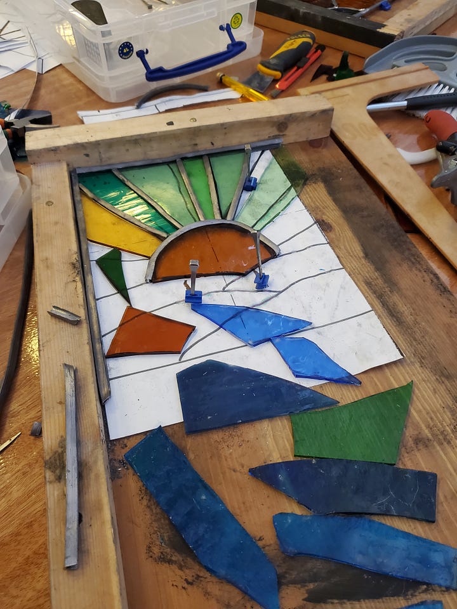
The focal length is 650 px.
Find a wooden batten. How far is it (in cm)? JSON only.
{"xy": [181, 133], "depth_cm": 67.2}
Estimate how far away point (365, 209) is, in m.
0.66
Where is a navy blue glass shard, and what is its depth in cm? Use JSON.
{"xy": [353, 486], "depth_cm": 48.0}
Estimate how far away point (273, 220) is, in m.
0.65
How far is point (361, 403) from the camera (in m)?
0.52
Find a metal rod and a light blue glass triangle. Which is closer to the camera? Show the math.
Metal rod: at (71, 470), depth ≈ 45.2 cm
Light blue glass triangle: at (250, 322), depth ≈ 56.3 cm
Comparison: 45.2 < 56.3
Closer: metal rod
